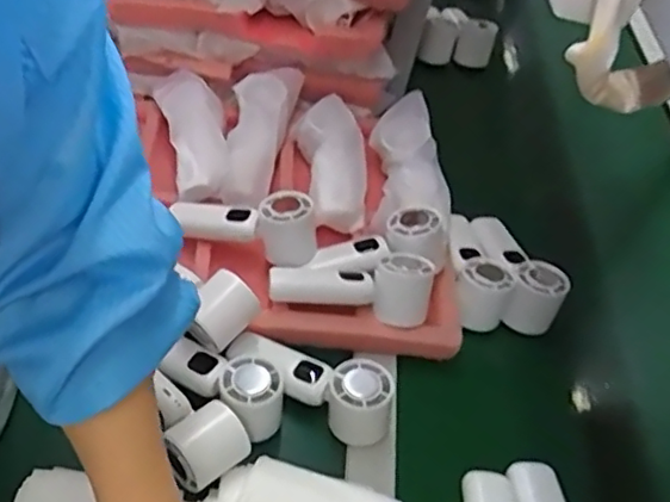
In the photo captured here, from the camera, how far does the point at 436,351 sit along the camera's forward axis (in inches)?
26.10

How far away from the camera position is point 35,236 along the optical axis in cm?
34.1

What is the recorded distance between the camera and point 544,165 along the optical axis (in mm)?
1012

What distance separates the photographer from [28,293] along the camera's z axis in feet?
1.167

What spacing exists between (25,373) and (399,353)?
387mm

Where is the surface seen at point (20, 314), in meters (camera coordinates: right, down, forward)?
(-0.181, 0.037, 0.361)

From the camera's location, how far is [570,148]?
3.253 ft

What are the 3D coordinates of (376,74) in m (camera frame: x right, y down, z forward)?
(0.043, -0.211, 0.857)

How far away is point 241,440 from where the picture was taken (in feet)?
1.683

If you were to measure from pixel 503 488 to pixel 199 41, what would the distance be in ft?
1.946

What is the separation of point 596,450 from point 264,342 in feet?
1.010

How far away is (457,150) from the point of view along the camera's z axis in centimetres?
112.0

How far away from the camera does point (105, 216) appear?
0.349 m

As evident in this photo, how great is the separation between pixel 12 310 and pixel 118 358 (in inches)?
2.60

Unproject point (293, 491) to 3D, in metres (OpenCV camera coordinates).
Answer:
(-0.035, 0.191, 0.516)

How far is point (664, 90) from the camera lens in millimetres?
329

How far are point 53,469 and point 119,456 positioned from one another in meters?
0.164

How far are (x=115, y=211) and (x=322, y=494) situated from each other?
0.954 feet
